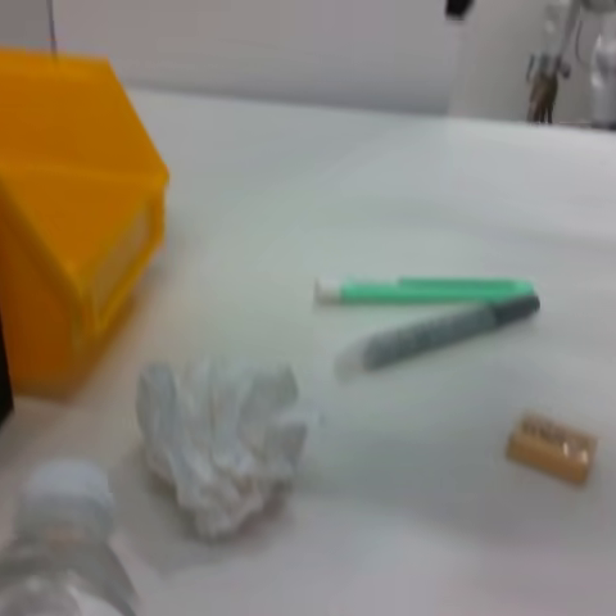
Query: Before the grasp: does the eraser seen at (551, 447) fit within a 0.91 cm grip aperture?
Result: No
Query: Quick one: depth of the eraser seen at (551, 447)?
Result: The camera is 33.4 cm from the eraser seen at (551, 447).
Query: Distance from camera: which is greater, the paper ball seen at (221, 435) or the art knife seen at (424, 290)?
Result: The art knife, it's more distant.
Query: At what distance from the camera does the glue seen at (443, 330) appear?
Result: 41.1 cm, roughly.
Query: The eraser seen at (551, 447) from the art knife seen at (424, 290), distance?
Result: Approximately 13.7 cm.
